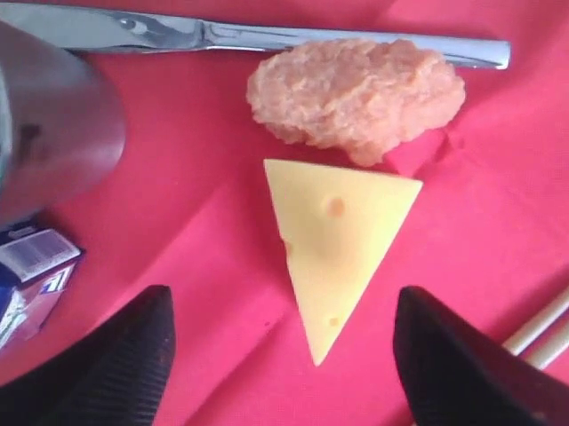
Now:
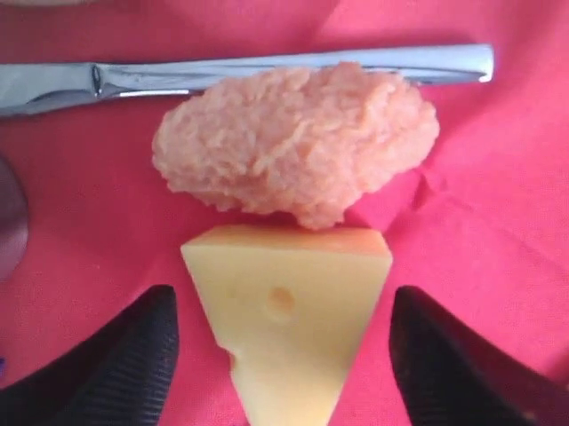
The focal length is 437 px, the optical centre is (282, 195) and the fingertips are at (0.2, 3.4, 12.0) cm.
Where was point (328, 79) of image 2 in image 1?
[389, 49]
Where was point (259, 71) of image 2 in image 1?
[336, 38]
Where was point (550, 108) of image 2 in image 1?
[549, 95]
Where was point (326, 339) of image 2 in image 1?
[364, 241]
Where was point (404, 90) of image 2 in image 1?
[443, 64]
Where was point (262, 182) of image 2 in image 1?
[330, 120]
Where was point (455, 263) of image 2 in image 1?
[463, 206]
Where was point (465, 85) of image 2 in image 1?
[486, 70]
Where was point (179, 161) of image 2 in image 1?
[268, 98]
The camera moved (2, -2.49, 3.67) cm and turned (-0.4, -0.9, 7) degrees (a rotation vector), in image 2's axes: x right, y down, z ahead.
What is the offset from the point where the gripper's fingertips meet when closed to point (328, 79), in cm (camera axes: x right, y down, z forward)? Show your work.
In image 1: (389, 49)
Lens distortion: small
Corrected for the turn = (389, 49) rotated by (0.4, 0.9, -7) degrees = (378, 33)
Parallax in x = 378 − 328 = 50 px
Pixels from centre = 378 − 282 = 96 px
Depth = (focal length × move right − pixels from centre × move ahead) ÷ parallax = (437 × 2 − 96 × 3.67) ÷ 50 = (874 − 352.32) ÷ 50 = 521.68 ÷ 50 = 10.4 cm
Right of the camera = (x − centre x) × depth ÷ focal length = (328 − 282) × 10.4 ÷ 437 = 1.1 cm
Down from the camera = (y − centre y) × depth ÷ focal length = (79 − 195) × 10.4 ÷ 437 = -2.8 cm
Offset = (right, down, depth) − fingertips = (1.1, -2.8, 10.4) − (0.2, 3.4, 12.0) = (0.9, -6.2, -1.6) cm
Would closing now pinch that exact spot? no
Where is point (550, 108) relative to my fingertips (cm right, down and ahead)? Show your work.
In image 1: (549, 95)
Lens distortion: small
Corrected for the turn = (549, 95) rotated by (0.4, 0.9, -7) degrees = (544, 58)
Parallax in y = 58 − 108 = -50 px
Pixels from centre = 58 − 195 = -137 px
Depth = (focal length × move down − pixels from centre × move ahead) ÷ parallax = (437 × (-2.49) − (-137) × 3.67) ÷ (-50) = (-1088.13 − (-502.79)) ÷ (-50) = -585.34 ÷ (-50) = 11.7 cm
Right of the camera = (x − centre x) × depth ÷ focal length = (550 − 282) × 11.7 ÷ 437 = 7.2 cm
Down from the camera = (y − centre y) × depth ÷ focal length = (108 − 195) × 11.7 ÷ 437 = -2.3 cm
Offset = (right, down, depth) − fingertips = (7.2, -2.3, 11.7) − (0.2, 3.4, 12.0) = (7.0, -5.7, -0.3) cm
Would closing now pinch that exact spot? no
